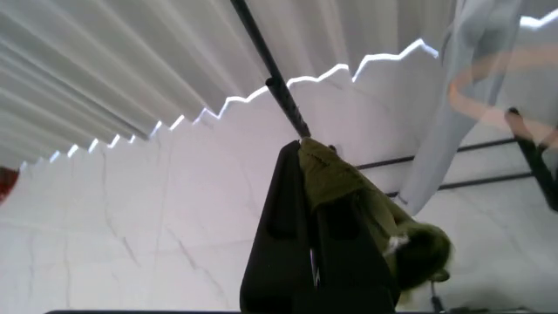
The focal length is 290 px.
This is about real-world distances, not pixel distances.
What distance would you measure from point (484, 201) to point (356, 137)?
55.4cm

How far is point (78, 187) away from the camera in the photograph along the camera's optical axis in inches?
74.15

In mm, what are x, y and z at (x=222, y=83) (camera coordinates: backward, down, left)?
(-1523, -405, 288)

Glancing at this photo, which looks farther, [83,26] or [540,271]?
[83,26]

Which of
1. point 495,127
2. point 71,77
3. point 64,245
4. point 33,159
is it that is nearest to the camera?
point 495,127

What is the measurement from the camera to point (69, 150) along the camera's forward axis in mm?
1987

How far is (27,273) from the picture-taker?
171.6 centimetres

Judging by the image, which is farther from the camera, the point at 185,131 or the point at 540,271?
the point at 185,131

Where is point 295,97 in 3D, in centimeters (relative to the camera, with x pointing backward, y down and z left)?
(-153.8, -33.2, -10.5)

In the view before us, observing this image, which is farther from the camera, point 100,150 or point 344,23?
point 100,150

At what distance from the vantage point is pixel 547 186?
3.154ft

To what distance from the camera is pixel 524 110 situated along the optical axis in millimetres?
1088

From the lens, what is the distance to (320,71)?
1.479 m

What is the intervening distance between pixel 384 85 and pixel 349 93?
0.174 m

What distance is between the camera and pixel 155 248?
1459mm

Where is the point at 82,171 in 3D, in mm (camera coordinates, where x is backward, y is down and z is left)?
(-1944, 94, 1351)

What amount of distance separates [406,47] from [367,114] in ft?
1.272

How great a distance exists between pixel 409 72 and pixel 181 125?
52.45 inches

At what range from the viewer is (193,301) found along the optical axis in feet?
4.107

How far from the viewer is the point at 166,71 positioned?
1.408 metres

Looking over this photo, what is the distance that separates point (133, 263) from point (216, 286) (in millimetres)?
529

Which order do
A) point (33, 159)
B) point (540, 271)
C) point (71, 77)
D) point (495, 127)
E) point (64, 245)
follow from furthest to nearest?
point (33, 159) > point (64, 245) > point (71, 77) > point (495, 127) > point (540, 271)

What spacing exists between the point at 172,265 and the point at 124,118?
3.051 ft
